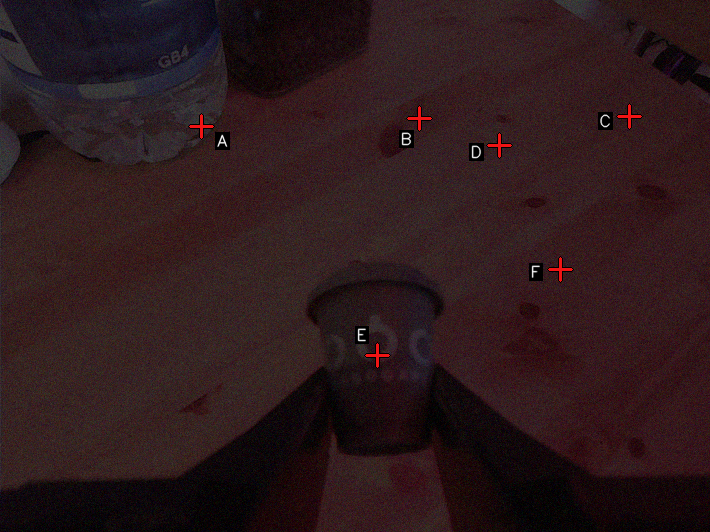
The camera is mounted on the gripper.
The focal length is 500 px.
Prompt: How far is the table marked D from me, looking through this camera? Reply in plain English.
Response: The depth is 452 millimetres.

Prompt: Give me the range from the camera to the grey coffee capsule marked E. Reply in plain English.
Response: The depth is 109 millimetres.

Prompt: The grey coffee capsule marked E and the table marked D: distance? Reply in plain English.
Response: Estimated: 387 millimetres.

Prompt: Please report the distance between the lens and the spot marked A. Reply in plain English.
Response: Roughly 413 millimetres.

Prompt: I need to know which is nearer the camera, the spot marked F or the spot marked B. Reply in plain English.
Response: The spot marked F, by the look of it.

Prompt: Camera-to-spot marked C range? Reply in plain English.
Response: About 485 millimetres.

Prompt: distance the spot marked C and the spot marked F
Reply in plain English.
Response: That's roughly 206 millimetres.

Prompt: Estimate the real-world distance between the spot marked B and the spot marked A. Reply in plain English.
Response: Straight line: 193 millimetres.

